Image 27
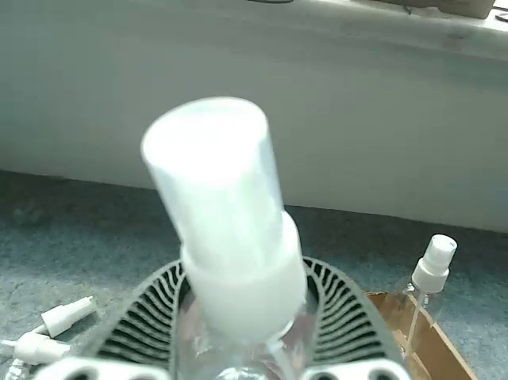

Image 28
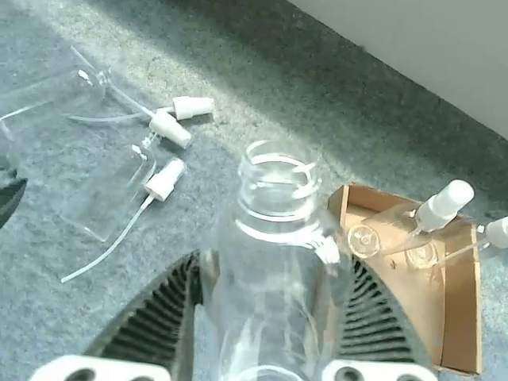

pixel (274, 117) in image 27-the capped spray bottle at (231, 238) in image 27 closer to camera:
the capped spray bottle at (231, 238) in image 27
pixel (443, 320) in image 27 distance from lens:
38.6cm
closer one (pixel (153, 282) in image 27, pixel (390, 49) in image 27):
pixel (153, 282) in image 27
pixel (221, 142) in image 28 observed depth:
38.3cm
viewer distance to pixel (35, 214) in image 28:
31.4cm
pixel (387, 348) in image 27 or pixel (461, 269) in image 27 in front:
pixel (387, 348) in image 27
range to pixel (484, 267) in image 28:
41.3cm
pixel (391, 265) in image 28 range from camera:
38.4cm
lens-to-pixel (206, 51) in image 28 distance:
41.6cm
